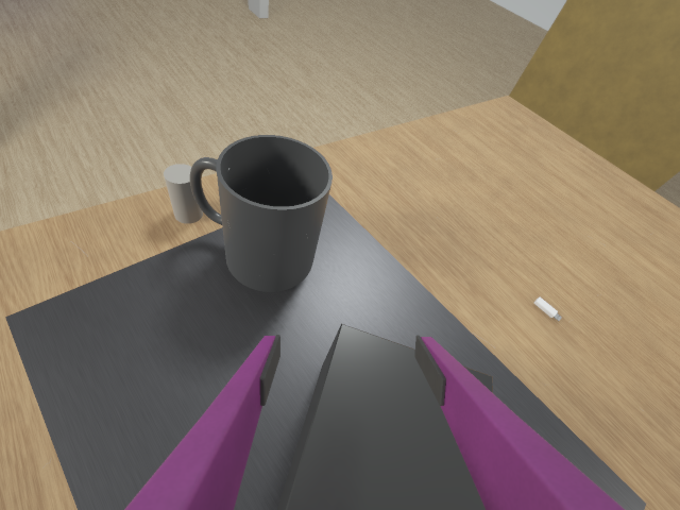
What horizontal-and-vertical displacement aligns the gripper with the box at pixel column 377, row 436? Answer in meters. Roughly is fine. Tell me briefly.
Just 0.02 m to the right and 0.07 m down.

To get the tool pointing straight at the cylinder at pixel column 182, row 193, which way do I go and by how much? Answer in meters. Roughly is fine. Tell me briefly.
Jog 0.15 m to the left and 0.06 m up.

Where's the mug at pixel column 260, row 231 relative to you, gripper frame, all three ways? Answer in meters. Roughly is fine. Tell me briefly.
0.06 m to the left, 0.04 m up and 0.13 m forward from the fingertips.

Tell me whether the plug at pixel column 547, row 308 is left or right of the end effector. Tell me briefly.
Right, no doubt.

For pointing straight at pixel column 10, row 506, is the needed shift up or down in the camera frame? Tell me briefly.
Direction: down.

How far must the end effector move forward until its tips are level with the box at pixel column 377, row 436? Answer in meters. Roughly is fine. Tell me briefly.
0.03 m or so.

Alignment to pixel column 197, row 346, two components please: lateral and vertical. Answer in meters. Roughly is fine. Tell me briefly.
Slide 0.12 m to the left and 0.06 m down.

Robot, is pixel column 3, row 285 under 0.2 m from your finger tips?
nope

